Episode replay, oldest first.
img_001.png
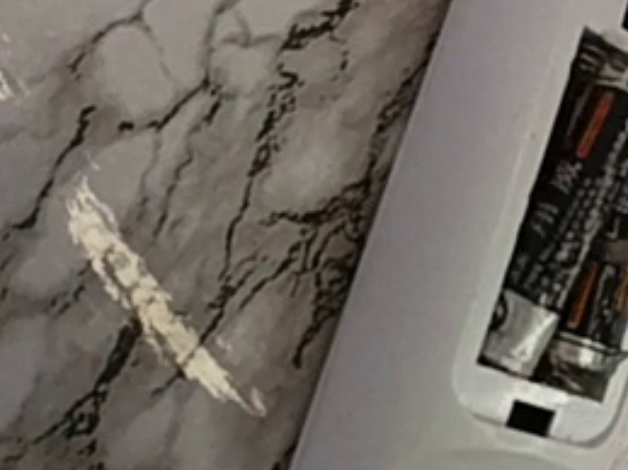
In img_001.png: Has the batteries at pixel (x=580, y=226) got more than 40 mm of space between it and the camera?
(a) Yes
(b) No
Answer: a
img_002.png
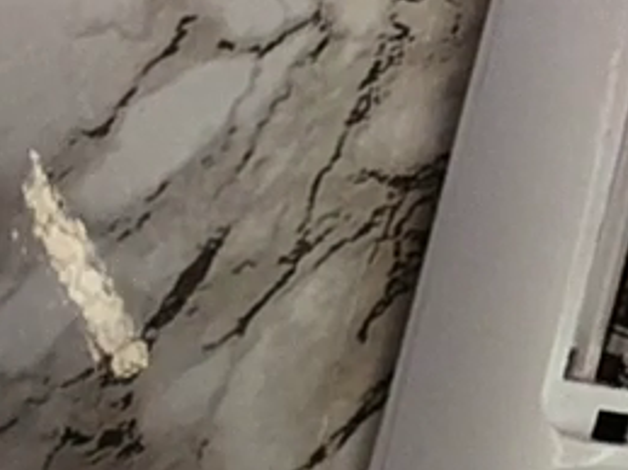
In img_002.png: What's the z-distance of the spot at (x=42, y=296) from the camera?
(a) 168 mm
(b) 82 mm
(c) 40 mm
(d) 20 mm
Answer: b
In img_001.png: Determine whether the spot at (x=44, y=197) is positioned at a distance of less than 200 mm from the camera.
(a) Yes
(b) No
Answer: a
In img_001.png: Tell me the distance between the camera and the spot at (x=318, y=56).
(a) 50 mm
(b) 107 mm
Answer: b
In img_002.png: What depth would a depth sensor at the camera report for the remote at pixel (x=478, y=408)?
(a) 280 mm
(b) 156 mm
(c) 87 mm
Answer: c
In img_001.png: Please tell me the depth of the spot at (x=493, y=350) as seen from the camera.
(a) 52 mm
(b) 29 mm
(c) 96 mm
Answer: c
